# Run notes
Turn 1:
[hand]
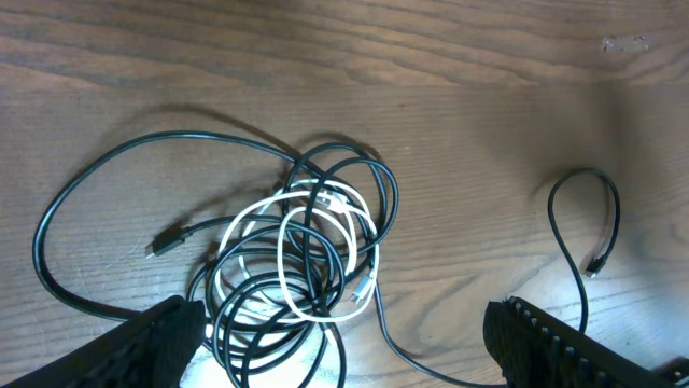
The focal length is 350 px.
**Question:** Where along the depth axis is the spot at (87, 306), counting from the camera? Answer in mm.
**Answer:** 221

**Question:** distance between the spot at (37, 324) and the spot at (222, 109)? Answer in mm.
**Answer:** 177

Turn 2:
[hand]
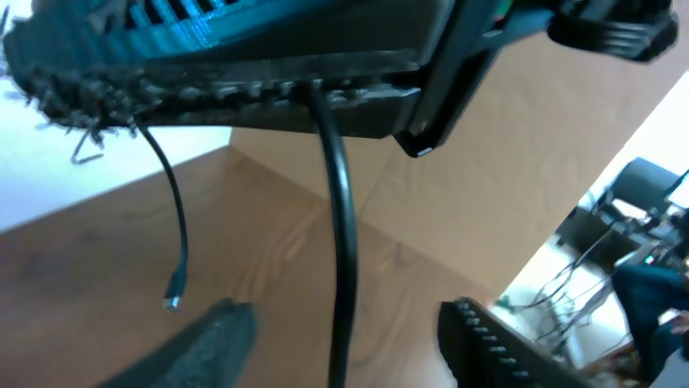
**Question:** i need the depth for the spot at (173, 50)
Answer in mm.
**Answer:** 67

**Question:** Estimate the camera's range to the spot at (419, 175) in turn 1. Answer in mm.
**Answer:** 307

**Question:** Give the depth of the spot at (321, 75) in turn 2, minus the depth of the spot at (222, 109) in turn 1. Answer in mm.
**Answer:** -171

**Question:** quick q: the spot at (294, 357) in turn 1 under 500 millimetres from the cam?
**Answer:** yes

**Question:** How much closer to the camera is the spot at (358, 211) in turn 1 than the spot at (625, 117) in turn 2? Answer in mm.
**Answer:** 378

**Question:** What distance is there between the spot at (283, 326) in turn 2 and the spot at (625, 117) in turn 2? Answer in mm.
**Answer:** 730

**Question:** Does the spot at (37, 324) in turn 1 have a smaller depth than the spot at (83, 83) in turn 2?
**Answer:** no

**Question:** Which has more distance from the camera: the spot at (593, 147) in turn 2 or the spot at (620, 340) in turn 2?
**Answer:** spot at (620, 340) in turn 2

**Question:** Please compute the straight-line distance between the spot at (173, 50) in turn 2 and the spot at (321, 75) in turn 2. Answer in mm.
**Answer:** 29

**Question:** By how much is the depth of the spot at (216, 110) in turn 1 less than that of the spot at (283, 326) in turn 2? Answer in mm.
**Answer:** 316

